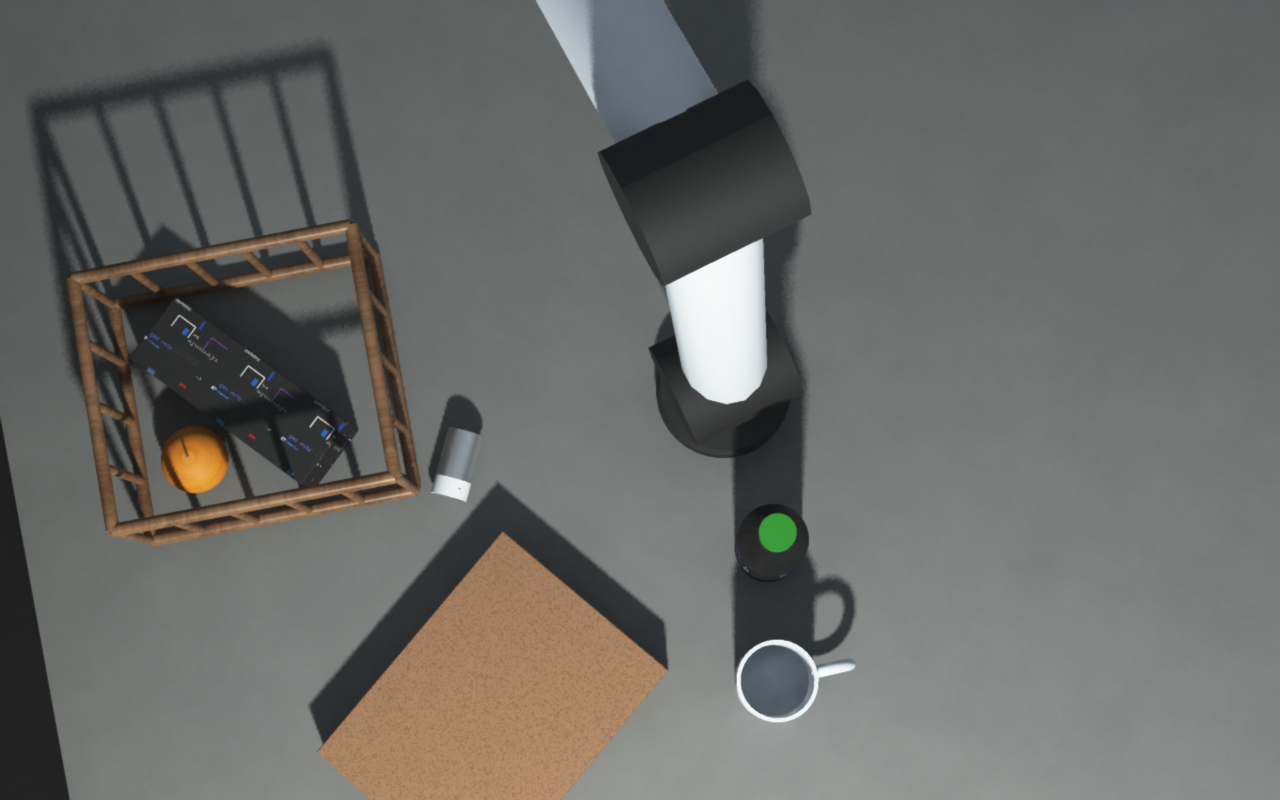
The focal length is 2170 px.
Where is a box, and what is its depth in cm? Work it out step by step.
Position in the image: (243, 393)
Opposite edges: (152, 326), (334, 460)
Span in the image = sqrt((334 - 152)^2 + (460 - 326)^2) = 226 px
True span ≈ 20.1 cm
Depth = focal length * true span / span in the image = 2170 * 20.1 / 226 = 193.0 cm
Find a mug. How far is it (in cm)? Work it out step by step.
Position in the image: (781, 679)
Opposite edges: (781, 721), (800, 648)
Span in the image = sqrt((800 - 781)^2 + (721 - 648)^2) = 75 px
True span ≈ 6.7 cm
Depth = focal length * true span / span in the image = 2170 * 6.7 / 75 = 193.9 cm
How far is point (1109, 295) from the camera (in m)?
1.982
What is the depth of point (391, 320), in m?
1.987
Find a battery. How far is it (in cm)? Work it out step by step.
Position in the image: (457, 464)
Opposite edges: (448, 497), (467, 430)
Span in the image = sqrt((467 - 448)^2 + (497 - 430)^2) = 70 px
True span ≈ 6.3 cm
Depth = focal length * true span / span in the image = 2170 * 6.3 / 70 = 195.3 cm
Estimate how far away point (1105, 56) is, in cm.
201.1
